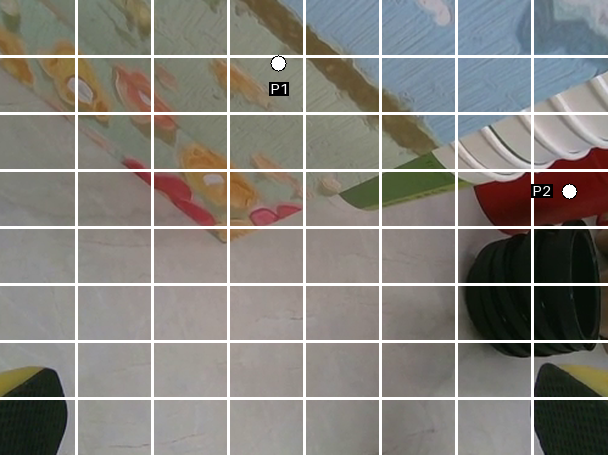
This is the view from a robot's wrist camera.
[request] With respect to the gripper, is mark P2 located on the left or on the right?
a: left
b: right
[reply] b
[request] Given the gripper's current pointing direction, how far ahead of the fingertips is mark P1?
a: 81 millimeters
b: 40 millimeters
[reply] a
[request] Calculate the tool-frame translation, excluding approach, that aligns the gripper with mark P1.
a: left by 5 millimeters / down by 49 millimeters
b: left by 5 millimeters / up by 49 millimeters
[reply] b
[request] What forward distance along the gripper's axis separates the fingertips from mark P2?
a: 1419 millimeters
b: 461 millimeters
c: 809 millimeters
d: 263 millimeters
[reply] d
